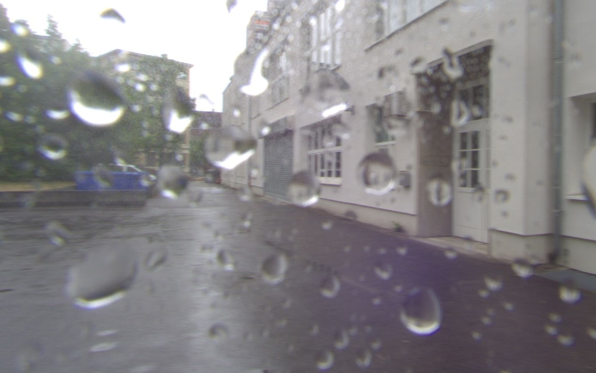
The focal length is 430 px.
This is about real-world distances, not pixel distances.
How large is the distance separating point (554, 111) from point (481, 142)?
3.46 meters

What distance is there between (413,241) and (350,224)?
2.97 meters

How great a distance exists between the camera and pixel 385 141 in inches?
471

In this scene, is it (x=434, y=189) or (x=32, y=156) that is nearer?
(x=434, y=189)

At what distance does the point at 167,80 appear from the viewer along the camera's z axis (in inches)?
2129

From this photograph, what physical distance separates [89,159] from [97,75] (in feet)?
18.1

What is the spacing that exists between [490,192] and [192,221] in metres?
8.16

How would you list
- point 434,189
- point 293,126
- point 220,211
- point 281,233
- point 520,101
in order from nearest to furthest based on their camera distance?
1. point 520,101
2. point 434,189
3. point 281,233
4. point 220,211
5. point 293,126

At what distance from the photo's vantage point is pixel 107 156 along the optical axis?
27.3 metres

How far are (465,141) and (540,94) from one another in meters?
3.03

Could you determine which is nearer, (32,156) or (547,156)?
(547,156)

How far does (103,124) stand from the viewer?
82.6 feet

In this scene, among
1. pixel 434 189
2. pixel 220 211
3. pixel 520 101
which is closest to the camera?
pixel 520 101

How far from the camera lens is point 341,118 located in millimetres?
14485

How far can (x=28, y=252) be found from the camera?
27.5 feet

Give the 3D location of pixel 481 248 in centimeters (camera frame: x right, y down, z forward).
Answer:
(348, 113, 797)

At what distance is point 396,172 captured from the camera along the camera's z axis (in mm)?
10157

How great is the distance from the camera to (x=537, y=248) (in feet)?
21.0

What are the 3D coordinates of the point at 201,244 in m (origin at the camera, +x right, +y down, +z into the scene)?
(-1.92, 1.12, 9.12)

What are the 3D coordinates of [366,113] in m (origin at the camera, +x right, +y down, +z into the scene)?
(1.90, -1.95, 11.83)

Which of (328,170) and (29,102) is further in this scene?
(29,102)

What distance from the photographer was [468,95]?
30.3 ft

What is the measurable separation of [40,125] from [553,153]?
78.3 feet
